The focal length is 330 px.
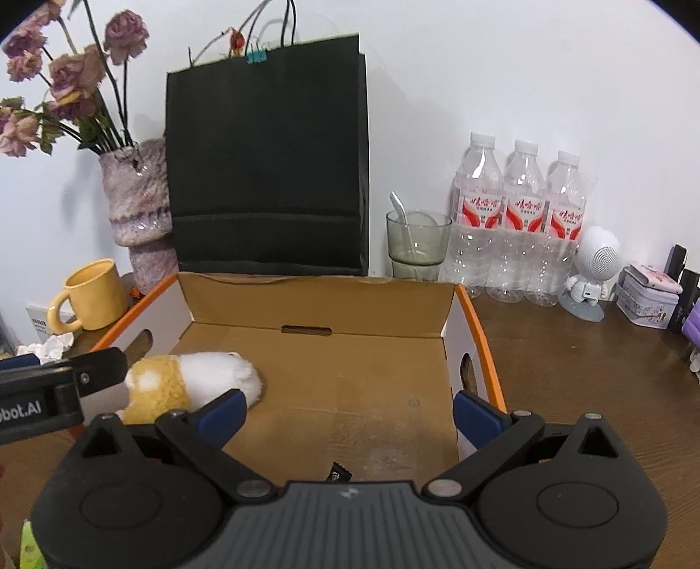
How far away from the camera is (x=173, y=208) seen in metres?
0.367

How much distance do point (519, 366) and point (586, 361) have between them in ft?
0.336

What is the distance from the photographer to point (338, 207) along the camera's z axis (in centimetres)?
33.7

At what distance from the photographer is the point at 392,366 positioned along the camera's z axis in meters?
0.326

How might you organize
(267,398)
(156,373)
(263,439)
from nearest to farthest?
1. (156,373)
2. (263,439)
3. (267,398)

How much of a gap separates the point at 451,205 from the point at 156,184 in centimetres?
41.5

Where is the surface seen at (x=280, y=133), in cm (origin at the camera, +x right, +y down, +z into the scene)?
(-7.6, -19.7, 30.9)

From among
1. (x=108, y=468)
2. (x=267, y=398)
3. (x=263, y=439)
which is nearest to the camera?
(x=108, y=468)

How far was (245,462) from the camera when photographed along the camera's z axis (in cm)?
23.1

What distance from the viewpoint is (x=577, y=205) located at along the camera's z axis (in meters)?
0.340

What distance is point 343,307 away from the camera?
35.3 centimetres

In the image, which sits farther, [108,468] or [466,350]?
[466,350]

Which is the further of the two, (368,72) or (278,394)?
(368,72)

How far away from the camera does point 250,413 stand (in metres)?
0.274

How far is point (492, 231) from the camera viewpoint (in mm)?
384

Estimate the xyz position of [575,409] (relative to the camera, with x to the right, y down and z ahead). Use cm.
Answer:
(22.6, 9.5, 26.1)

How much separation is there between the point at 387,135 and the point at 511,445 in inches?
16.65

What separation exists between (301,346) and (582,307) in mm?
412

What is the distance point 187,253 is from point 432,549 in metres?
0.448

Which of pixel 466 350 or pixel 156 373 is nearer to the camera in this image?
pixel 156 373

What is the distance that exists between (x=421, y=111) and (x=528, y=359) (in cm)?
34.1

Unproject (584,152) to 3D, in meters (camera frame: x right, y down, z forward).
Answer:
(0.340, -0.237, 0.339)

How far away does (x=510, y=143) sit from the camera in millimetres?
363
